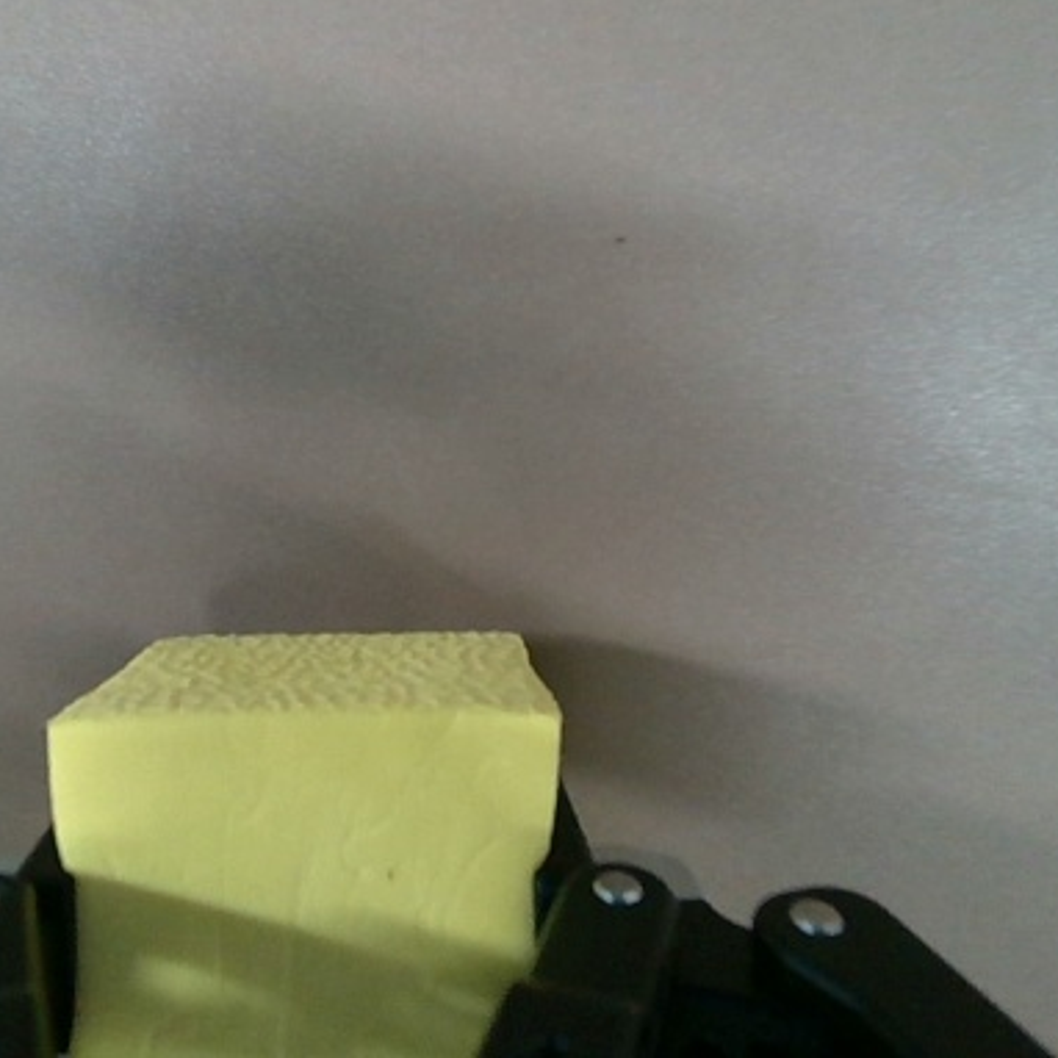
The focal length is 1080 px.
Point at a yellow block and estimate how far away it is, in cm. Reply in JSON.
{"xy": [300, 821], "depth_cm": 12.2}
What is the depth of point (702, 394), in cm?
17.9
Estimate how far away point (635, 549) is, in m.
0.18
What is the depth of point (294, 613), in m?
0.20
